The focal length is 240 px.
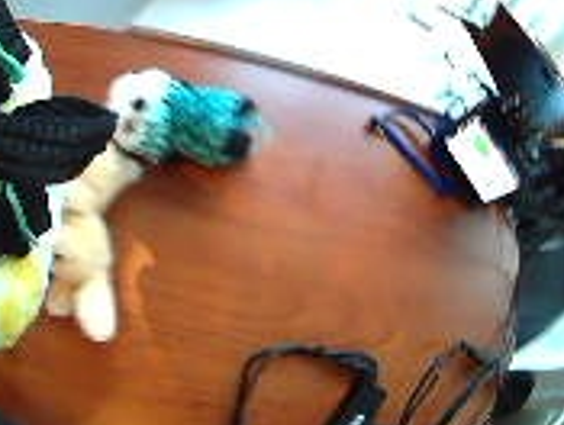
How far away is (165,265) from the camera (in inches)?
9.22

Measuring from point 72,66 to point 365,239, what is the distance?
1.515ft

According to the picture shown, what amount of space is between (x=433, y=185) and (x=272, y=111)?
9.09 inches

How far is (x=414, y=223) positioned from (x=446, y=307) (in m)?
0.115

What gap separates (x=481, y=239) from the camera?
0.287 meters

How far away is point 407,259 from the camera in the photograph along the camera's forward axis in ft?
0.873

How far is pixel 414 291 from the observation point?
0.857 ft

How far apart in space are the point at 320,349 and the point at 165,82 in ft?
0.953

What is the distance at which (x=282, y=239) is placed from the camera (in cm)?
25.5

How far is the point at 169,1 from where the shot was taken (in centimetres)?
27.4

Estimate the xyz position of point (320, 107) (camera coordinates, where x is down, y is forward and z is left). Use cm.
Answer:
(-13.1, 28.8, -5.1)

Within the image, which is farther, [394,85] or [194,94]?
[394,85]

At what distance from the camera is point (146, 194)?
241 millimetres

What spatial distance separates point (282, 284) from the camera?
0.247 m

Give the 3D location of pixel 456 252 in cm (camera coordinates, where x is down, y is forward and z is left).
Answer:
(6.4, 27.6, -21.6)

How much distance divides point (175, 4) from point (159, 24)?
0.196 ft

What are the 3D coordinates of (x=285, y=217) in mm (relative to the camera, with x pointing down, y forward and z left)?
(5, 259, -3)

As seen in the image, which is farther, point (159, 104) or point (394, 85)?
point (394, 85)

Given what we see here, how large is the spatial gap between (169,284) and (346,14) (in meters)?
0.482

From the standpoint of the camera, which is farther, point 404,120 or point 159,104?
point 404,120

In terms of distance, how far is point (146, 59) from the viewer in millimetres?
260
